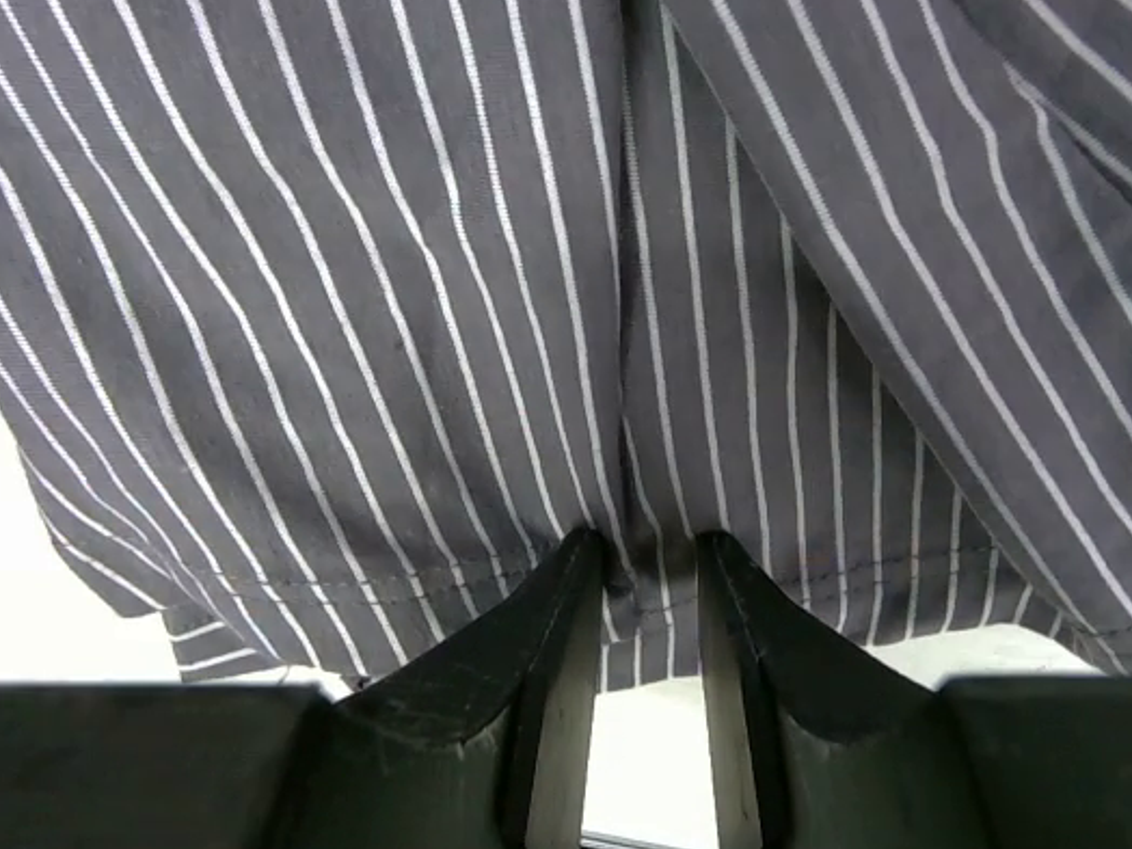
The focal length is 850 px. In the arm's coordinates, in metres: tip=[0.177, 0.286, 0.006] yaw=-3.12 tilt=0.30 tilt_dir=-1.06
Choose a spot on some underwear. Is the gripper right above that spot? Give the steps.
Underwear: at (612, 238)
Going straight down, the gripper lands at: (639, 520)
Gap right in the image ≈ -0.004 m
Gap up in the image ≈ 0.052 m
Image right, in the arm's axes = (cos(yaw), sin(yaw)) = (cos(-3.12), sin(-3.12)) = (-1.000, -0.022)
Image up, in the arm's axes = (-sin(yaw), cos(yaw)) = (0.022, -1.000)
Move = gap right × image right + gap up × image up = -0.004 × (-1.000, -0.022) + 0.052 × (0.022, -1.000) = (0.005, -0.052) m
Goal = tip + move = (0.177, 0.286) + (0.005, -0.052) = (0.182, 0.234) m
Distance to move = √(0.005² + (-0.052)²) = 0.052 m
Lined up (within 0.02 m)? 0.052 ≥ 0.02, so no
